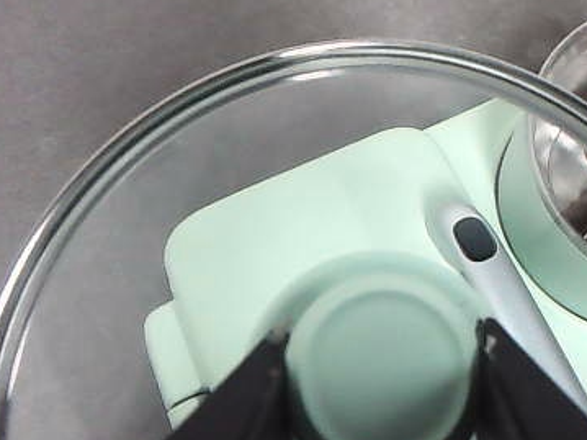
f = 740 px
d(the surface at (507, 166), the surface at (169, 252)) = 19 centimetres
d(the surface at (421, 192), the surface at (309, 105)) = 14 centimetres
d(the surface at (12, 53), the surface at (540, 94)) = 46 centimetres
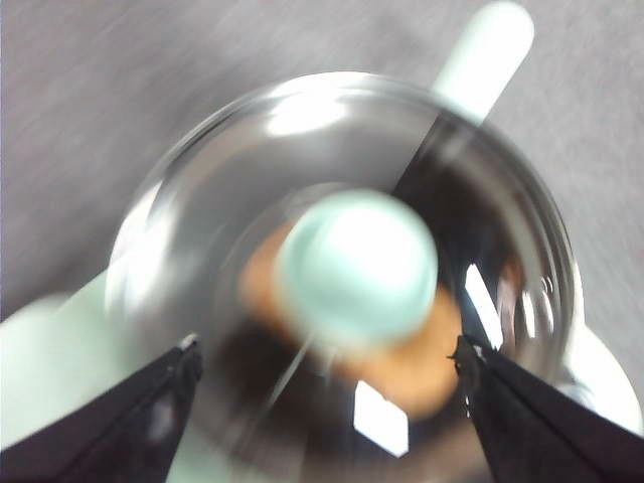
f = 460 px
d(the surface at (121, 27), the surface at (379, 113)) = 25 centimetres
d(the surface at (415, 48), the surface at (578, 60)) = 13 centimetres
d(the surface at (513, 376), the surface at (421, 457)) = 9 centimetres
